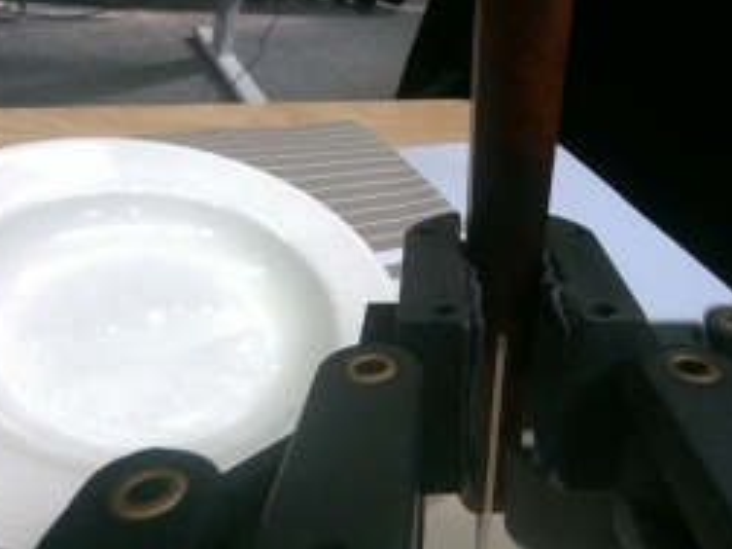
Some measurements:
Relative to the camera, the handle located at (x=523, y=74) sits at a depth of 0.076 m.
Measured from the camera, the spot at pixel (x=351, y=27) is 2.363 m away.
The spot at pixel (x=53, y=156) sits 0.308 m from the camera.
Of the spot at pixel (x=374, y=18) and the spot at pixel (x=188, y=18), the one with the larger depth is the spot at pixel (x=374, y=18).
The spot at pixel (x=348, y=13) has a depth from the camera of 2.464 m.
